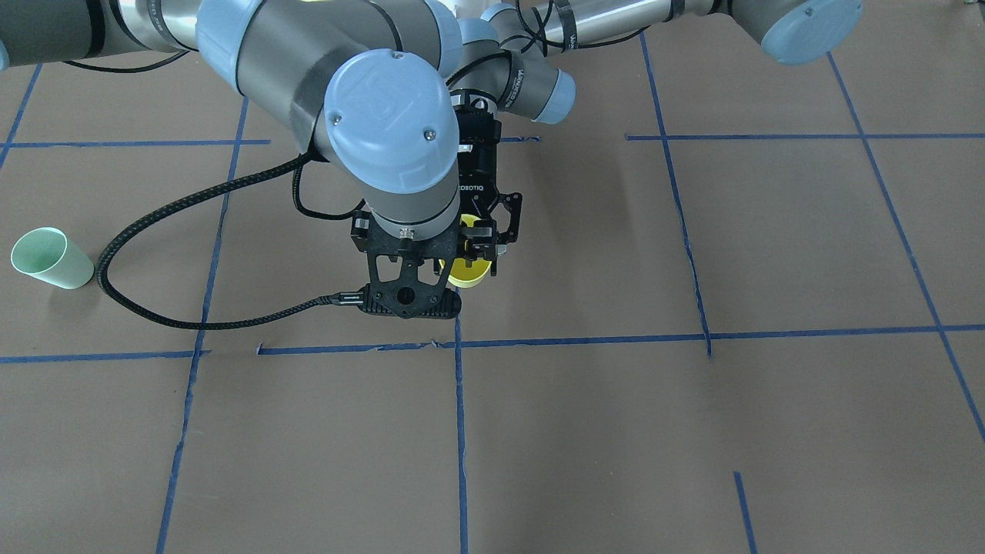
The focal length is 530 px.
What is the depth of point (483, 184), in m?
0.67
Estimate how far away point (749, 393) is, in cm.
82.1
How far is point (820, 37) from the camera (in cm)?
72.7
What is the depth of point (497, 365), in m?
0.82
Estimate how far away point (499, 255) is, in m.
0.66
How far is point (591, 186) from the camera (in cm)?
96.5
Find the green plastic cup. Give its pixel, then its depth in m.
(52, 256), 0.821 m
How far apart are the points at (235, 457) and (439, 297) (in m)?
0.51
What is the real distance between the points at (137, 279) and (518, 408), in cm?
64.1
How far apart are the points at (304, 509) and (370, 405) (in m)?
0.16
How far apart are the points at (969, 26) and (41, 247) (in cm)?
187.4
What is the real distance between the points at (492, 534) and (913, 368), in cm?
71.3
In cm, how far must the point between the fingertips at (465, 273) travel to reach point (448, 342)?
20.3
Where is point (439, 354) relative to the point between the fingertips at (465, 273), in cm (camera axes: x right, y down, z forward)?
-4.8, 12.3, 15.6
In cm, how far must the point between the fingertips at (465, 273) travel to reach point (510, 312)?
21.1
